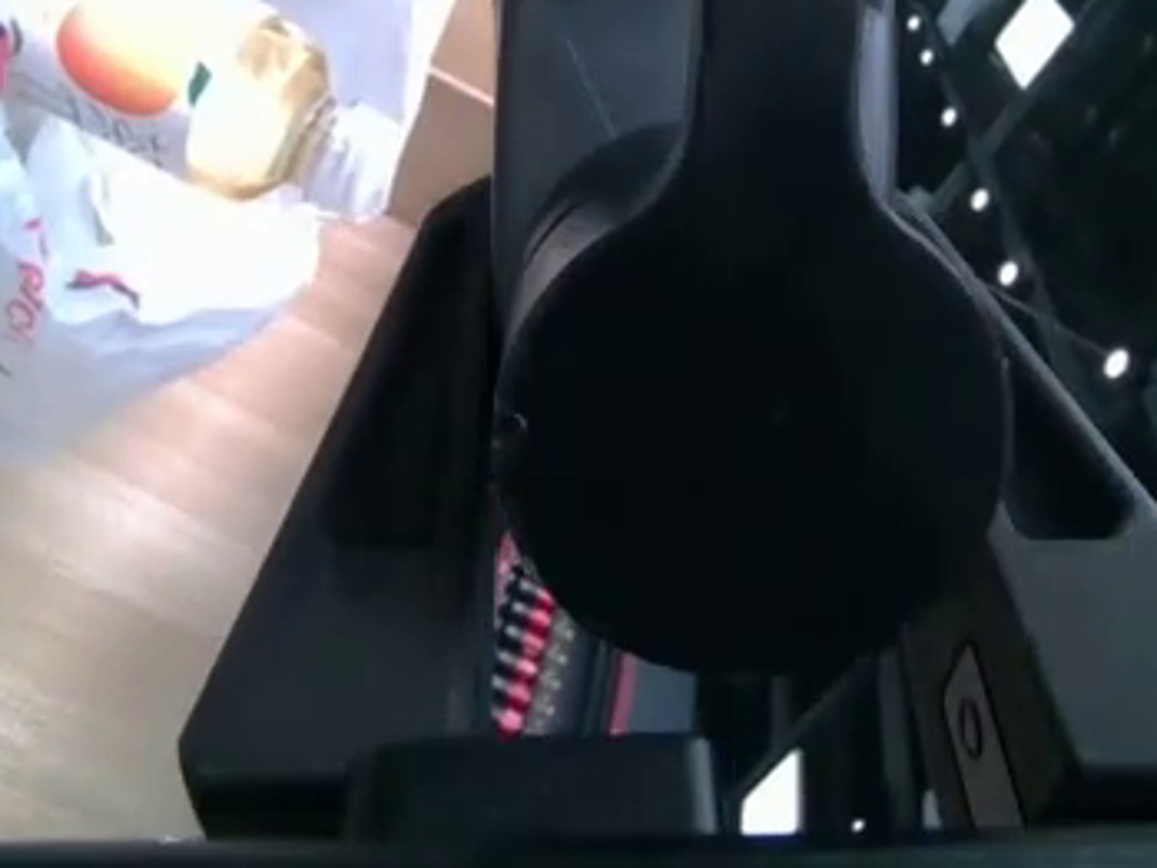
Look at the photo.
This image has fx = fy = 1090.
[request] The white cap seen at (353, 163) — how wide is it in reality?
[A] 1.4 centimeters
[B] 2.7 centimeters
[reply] B
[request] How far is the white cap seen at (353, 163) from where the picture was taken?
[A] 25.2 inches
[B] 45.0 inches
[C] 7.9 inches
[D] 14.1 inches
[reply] D
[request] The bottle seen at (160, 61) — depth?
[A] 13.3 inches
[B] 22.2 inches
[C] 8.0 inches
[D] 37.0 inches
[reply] A
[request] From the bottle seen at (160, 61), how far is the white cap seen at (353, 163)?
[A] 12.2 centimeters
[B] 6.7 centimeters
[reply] B
